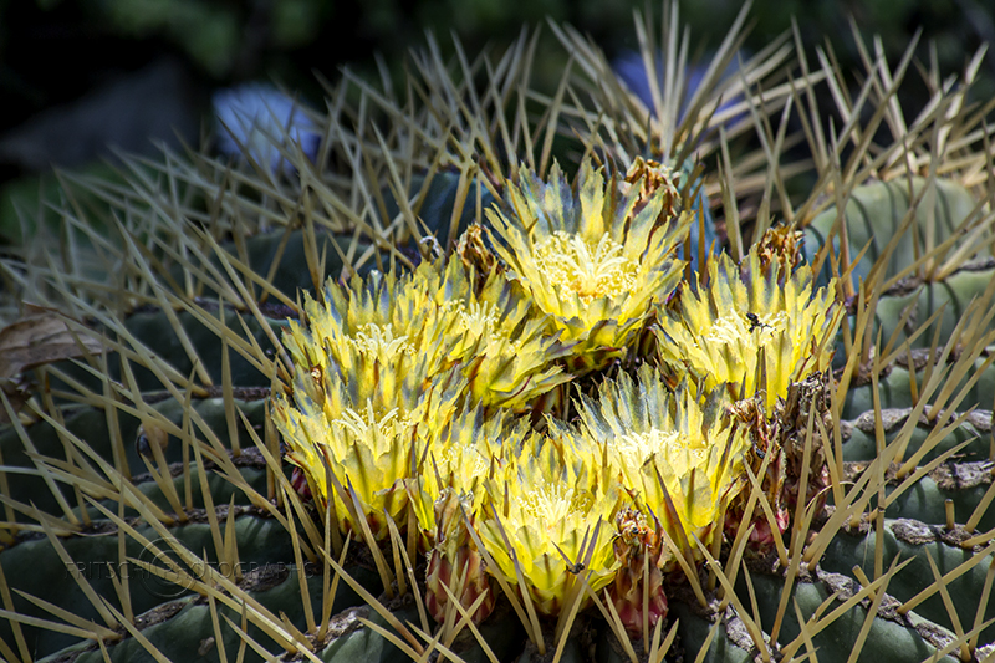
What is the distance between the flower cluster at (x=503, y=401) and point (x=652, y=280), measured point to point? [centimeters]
Around 5.5 centimeters.
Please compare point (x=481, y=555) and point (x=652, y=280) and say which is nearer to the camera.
Pretty sure it's point (x=481, y=555).
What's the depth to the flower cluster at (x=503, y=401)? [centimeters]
The depth is 31.5 centimeters.
